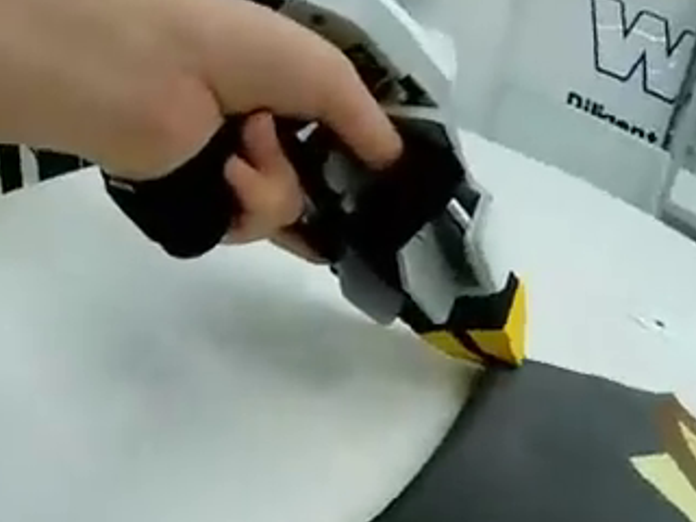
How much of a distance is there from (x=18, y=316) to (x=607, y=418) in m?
0.294

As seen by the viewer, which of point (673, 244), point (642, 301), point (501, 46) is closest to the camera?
point (642, 301)

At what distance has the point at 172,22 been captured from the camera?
0.282 feet

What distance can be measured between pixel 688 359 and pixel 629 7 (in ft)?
8.112

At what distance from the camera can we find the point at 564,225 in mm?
492

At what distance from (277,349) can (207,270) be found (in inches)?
2.95

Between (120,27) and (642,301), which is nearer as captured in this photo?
(120,27)

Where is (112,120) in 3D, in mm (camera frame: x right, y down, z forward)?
(-49, -32, 86)

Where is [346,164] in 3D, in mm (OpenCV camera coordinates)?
(0, -33, 154)

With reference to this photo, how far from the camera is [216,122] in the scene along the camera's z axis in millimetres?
109

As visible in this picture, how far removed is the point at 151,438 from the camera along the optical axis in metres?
0.140

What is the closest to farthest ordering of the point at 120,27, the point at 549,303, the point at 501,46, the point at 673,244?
the point at 120,27
the point at 549,303
the point at 673,244
the point at 501,46

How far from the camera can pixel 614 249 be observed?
0.470 meters

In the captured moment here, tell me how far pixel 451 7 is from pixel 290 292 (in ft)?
7.746

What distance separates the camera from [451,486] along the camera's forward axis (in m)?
0.140

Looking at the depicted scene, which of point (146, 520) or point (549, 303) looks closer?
point (146, 520)

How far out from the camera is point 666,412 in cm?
20.5

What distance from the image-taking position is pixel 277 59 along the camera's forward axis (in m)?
0.108

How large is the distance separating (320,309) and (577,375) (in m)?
0.141

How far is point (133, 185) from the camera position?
0.353 feet

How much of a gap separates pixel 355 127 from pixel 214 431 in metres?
0.113

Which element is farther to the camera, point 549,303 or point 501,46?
point 501,46

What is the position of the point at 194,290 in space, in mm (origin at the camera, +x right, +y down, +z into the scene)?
(-78, 13, 226)
